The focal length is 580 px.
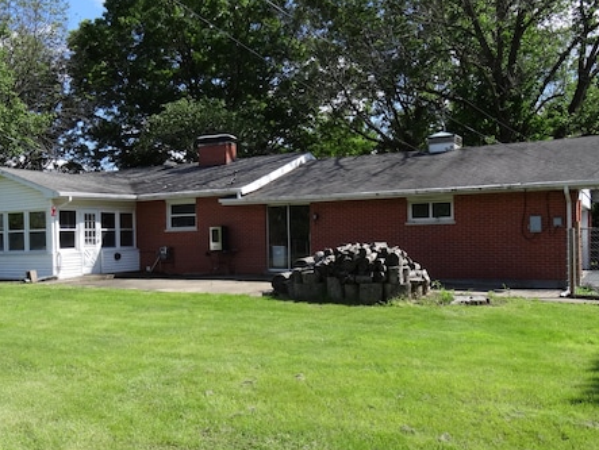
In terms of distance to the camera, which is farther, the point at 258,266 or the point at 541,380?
the point at 258,266

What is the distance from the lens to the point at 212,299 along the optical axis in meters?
11.5

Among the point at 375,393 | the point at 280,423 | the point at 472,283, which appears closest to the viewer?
the point at 280,423

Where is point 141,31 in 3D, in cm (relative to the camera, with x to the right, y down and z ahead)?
(-925, -1126, 3359)

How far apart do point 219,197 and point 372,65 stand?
13.0 meters

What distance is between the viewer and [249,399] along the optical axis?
4.70 metres

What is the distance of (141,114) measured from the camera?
3295cm

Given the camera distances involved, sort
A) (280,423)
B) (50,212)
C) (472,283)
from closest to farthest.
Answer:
(280,423), (472,283), (50,212)

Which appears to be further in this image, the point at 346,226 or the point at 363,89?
the point at 363,89

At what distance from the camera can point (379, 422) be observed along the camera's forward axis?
13.8 feet

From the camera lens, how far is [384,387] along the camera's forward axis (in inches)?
200

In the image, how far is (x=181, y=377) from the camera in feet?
17.5

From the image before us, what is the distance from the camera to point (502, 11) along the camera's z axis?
23824 millimetres

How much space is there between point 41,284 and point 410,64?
19427 mm

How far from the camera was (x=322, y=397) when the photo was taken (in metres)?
4.77

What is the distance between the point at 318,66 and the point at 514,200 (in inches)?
678

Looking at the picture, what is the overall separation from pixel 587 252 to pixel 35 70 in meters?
26.5

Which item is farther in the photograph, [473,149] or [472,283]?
[473,149]

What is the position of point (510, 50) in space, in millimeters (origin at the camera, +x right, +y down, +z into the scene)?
(9077, -7528, 26118)

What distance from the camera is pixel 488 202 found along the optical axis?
14.5m

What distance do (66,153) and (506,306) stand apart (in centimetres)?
2890

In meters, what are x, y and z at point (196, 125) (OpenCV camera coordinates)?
(-4.96, -4.80, 27.70)

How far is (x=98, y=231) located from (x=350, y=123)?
16.8 m
